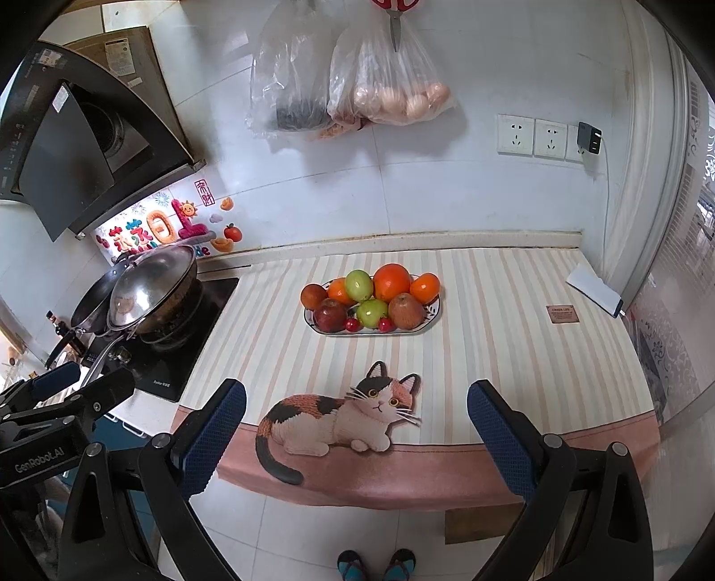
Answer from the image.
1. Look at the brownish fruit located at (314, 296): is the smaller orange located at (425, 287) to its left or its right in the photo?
right
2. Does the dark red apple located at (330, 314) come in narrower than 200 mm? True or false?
True
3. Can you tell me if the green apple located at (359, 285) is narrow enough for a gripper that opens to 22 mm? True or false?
False
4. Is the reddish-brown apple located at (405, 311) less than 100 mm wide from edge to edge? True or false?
True
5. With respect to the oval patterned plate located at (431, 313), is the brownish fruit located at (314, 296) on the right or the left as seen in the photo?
left
